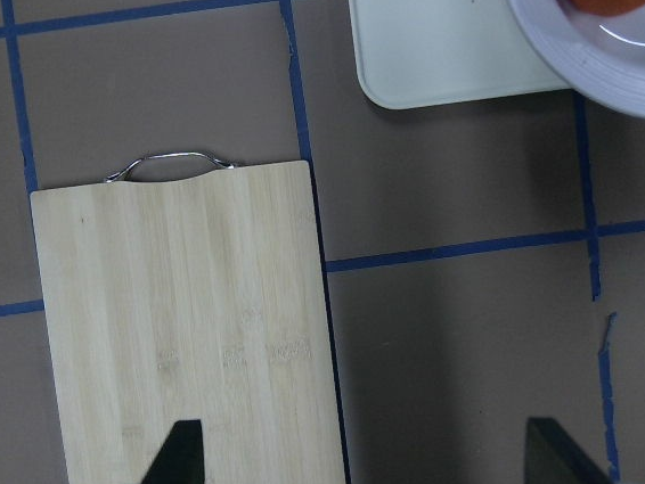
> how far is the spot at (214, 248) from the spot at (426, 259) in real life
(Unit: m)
0.185 meters
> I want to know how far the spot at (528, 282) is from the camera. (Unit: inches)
18.3 inches
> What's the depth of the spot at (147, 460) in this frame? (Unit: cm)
46.0 centimeters
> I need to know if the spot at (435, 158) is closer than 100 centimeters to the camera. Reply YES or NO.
YES
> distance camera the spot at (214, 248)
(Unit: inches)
17.8 inches
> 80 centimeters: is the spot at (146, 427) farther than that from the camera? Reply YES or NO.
NO
